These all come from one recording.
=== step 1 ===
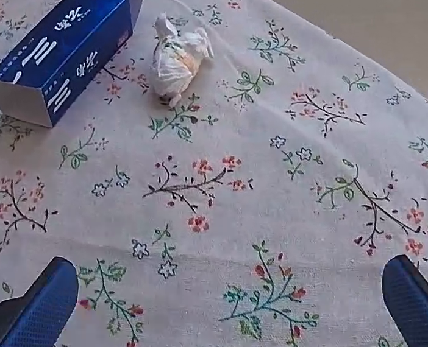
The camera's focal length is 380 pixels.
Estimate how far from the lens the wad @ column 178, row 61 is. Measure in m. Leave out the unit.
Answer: 0.230
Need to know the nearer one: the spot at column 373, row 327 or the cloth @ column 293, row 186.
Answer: spot at column 373, row 327
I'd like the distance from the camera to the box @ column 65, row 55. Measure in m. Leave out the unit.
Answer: 0.217
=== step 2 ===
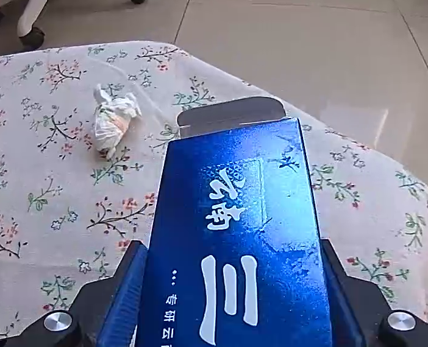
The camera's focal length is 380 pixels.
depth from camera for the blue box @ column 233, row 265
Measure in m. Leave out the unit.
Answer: 0.104
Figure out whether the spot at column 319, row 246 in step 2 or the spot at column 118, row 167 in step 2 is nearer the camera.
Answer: spot at column 319, row 246 in step 2
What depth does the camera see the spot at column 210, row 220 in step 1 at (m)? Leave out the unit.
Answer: 0.199
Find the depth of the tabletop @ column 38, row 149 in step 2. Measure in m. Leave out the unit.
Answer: 0.319
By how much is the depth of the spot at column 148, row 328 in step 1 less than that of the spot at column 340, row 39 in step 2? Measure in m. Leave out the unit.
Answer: 0.632
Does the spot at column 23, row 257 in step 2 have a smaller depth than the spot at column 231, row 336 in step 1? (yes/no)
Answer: no
